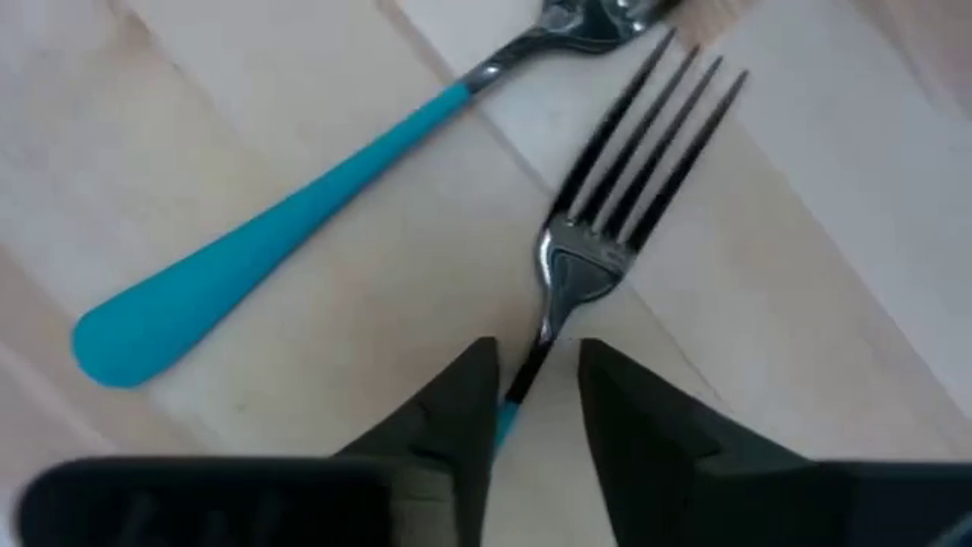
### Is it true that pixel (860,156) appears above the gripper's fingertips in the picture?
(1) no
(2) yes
2

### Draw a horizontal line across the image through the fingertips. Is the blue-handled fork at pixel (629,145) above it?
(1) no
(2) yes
2

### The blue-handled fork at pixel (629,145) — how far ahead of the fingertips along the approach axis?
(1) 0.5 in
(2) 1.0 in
1

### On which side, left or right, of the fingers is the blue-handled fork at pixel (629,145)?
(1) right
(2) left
1

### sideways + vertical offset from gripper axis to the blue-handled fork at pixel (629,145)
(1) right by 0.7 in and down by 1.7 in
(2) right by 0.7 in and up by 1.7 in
2

